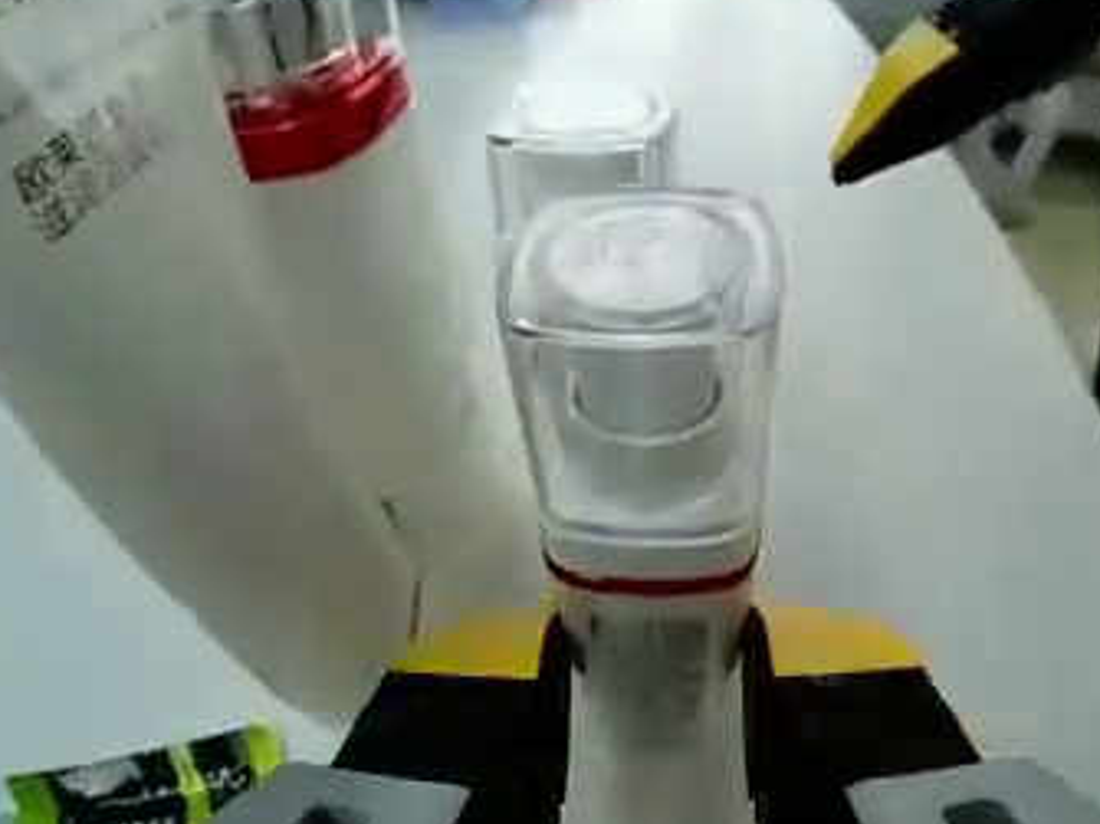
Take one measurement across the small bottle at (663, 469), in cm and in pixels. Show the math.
Physical size ~ 2.6 cm
Edges: (536, 469), (763, 469)
Apparent size = 763 - 536 = 227 px
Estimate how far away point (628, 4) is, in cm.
68.3
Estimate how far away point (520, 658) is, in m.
0.09
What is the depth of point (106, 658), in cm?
13.8
